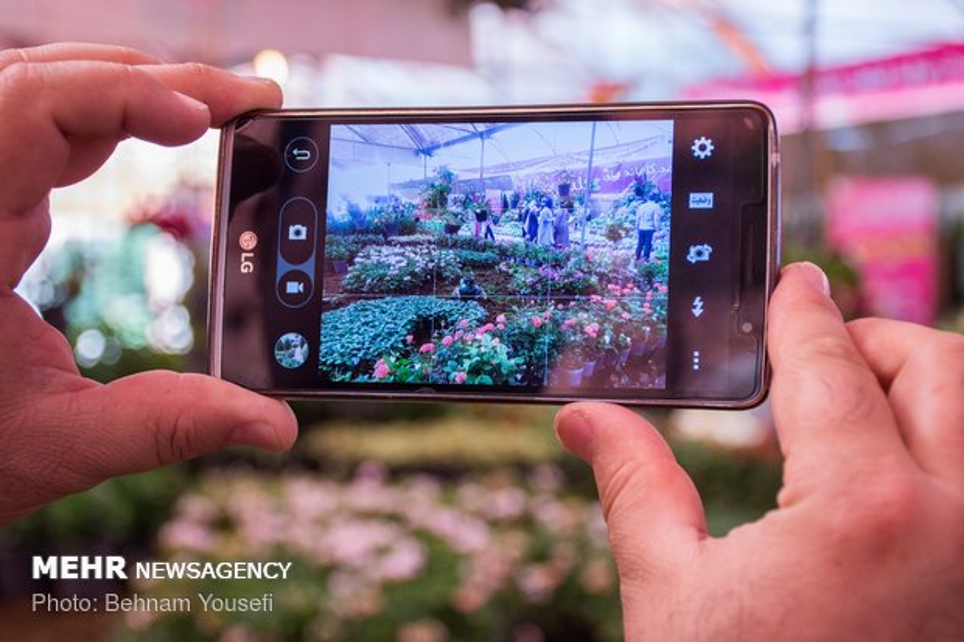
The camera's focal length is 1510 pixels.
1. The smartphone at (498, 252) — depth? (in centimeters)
39.0 centimeters
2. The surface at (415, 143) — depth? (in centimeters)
39.5 centimeters
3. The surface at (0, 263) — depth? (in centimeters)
35.6 centimeters
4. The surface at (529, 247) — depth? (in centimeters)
39.0 centimeters
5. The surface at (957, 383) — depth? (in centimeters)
30.1 centimeters
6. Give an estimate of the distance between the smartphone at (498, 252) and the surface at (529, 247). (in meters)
0.008 meters
